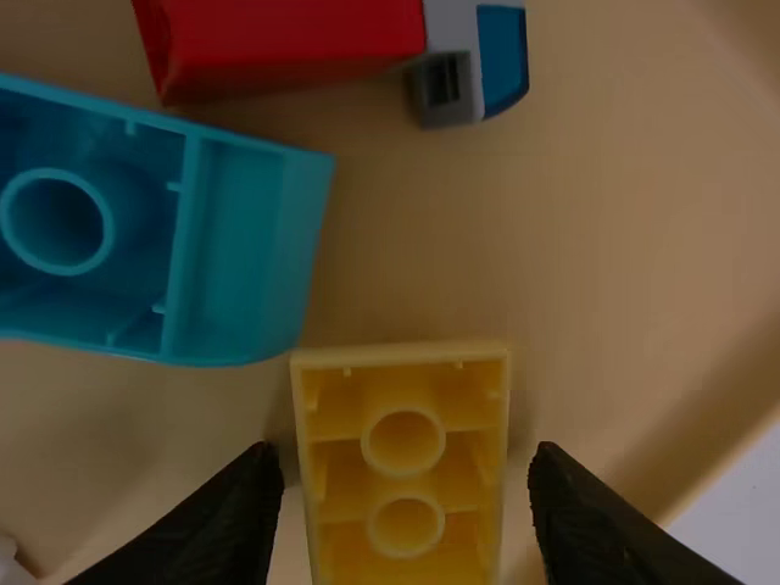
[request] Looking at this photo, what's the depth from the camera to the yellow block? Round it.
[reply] 3 inches.
